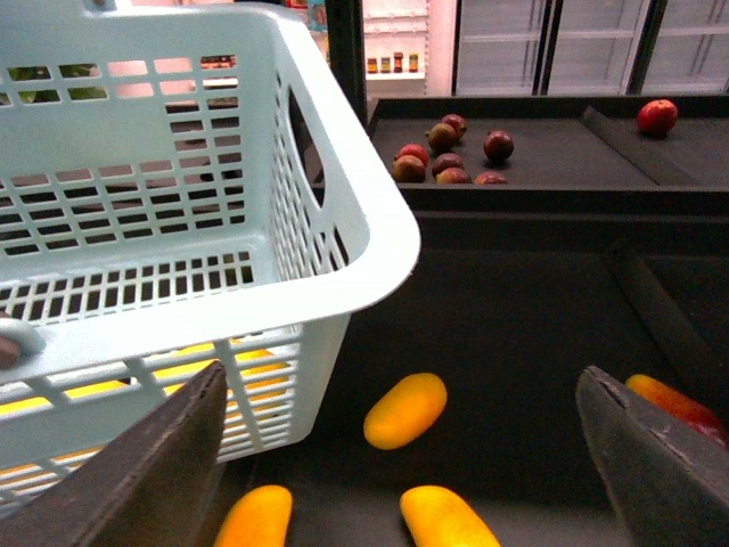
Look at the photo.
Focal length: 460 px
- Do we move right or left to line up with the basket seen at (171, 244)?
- Pretty sure it's left.
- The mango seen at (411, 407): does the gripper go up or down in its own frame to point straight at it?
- You'd move down.
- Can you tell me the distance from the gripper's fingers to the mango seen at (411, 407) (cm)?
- 43.7 cm.
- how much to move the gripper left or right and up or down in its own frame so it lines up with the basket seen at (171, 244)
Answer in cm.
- Go 17.9 cm left and 10.3 cm down.
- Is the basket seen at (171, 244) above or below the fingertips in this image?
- The basket seen at (171, 244) appears above the fingertips in the image.
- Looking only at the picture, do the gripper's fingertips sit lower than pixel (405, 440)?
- No.
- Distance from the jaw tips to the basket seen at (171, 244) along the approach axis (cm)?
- 28.2 cm forward.
